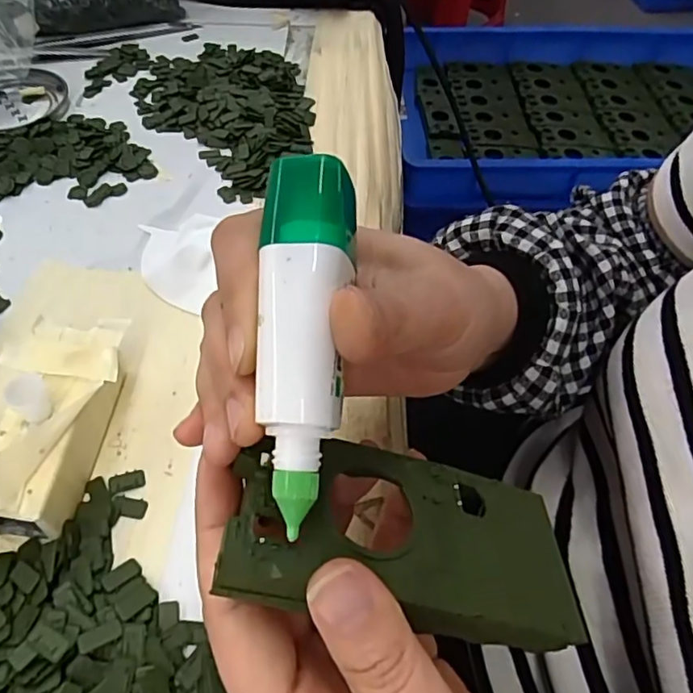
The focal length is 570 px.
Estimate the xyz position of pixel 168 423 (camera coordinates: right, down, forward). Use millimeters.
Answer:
(-79, 33, 253)

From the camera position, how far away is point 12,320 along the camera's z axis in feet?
0.908

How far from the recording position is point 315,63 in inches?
16.46

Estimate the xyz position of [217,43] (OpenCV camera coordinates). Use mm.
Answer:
(-108, -253, 445)

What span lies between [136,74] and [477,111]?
0.585 m

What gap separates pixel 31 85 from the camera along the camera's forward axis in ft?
1.280

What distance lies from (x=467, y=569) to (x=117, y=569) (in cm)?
12.8

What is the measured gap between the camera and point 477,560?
17.4 cm

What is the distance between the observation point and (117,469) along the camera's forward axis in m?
0.240

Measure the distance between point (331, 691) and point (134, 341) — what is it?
17.6 cm

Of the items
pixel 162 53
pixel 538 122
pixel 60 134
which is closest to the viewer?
pixel 60 134

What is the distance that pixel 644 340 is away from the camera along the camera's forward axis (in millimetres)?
262

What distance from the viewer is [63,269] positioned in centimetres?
29.6

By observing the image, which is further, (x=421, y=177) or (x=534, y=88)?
(x=534, y=88)

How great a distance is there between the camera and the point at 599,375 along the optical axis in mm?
291

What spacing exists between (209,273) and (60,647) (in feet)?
0.571

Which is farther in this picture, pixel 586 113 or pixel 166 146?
pixel 586 113

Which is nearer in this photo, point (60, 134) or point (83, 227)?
point (83, 227)

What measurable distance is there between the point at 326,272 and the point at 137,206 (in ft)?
0.738

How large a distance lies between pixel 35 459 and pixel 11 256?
0.152 metres

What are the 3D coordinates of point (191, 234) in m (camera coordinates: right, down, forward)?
(-0.086, -0.063, 0.305)

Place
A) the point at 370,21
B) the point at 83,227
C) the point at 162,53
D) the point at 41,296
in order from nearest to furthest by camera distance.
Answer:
the point at 41,296 < the point at 83,227 < the point at 162,53 < the point at 370,21

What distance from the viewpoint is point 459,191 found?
2.409 feet
